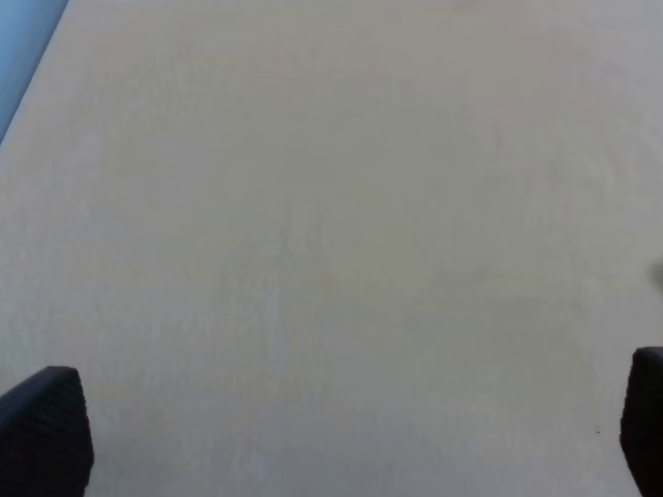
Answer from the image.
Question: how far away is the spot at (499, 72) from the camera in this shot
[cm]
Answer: Looks like 50.7 centimetres.

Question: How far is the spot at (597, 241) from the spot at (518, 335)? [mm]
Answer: Close to 89 millimetres.

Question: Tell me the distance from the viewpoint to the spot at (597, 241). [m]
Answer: Depth: 0.421 metres.

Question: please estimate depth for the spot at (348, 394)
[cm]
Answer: The spot at (348, 394) sits about 36.9 centimetres away.

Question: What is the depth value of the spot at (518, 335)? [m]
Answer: The spot at (518, 335) sits about 0.386 metres away.

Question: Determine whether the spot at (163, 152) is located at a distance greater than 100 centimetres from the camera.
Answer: no

